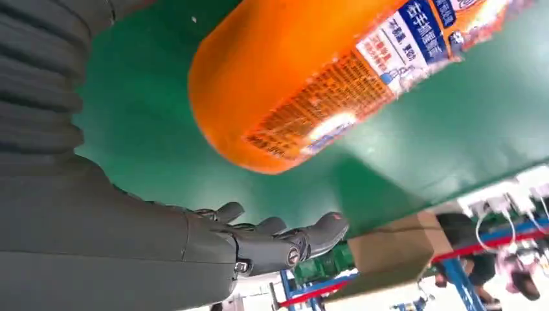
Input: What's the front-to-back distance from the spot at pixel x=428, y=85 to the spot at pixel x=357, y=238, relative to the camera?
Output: 480 millimeters
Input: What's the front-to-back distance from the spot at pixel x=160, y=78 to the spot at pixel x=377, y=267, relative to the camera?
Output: 501 millimeters
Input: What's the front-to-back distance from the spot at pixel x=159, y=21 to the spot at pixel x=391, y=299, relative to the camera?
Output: 347 millimeters
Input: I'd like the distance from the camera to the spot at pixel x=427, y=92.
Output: 260 millimeters
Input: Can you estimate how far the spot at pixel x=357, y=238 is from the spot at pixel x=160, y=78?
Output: 677 millimeters
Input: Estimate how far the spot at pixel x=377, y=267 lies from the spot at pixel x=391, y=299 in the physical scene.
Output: 192 millimeters
